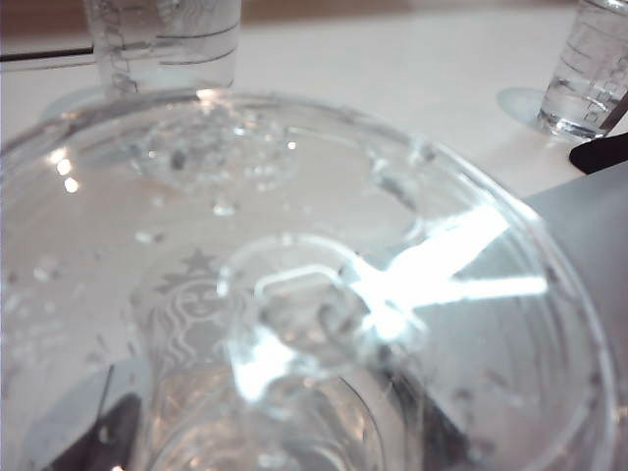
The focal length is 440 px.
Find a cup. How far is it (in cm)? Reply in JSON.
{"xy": [153, 44], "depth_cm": 21.0}
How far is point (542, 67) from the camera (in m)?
0.513
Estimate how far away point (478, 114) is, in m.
0.397
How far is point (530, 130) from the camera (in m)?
0.389
